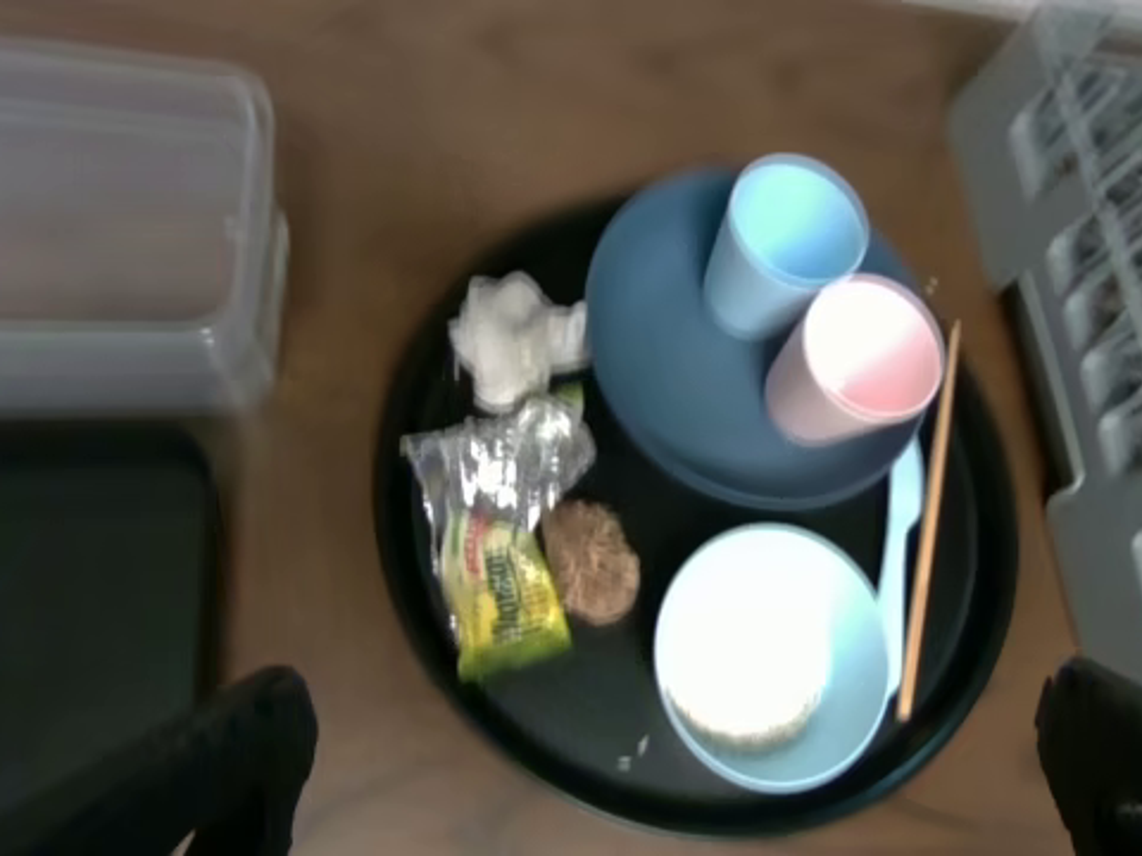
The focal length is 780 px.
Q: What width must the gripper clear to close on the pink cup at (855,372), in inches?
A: 3.7
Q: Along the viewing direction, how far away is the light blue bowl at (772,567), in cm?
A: 40.0
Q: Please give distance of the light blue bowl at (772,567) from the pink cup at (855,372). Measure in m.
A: 0.111
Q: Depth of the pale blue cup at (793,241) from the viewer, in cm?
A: 43.7
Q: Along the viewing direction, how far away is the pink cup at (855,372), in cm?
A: 40.5
